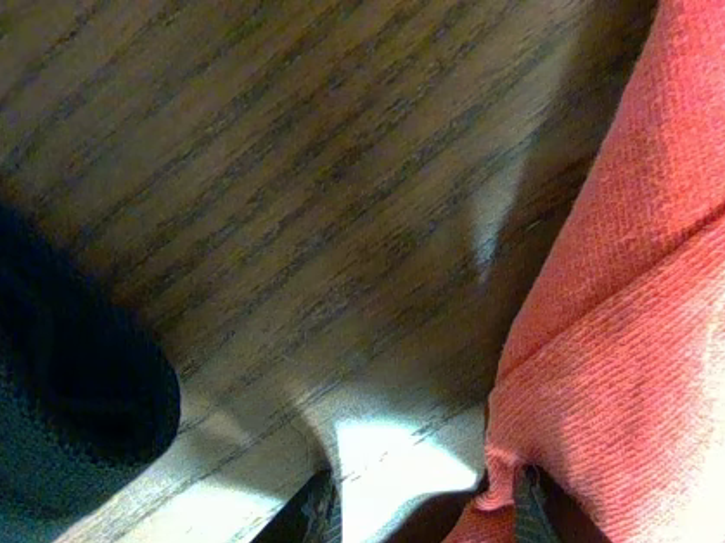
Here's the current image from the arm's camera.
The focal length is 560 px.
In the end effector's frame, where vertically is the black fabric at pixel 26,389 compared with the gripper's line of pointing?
Up 3.8 cm
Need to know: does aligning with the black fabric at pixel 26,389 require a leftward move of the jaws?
Yes
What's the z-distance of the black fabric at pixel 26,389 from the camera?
6.1 cm
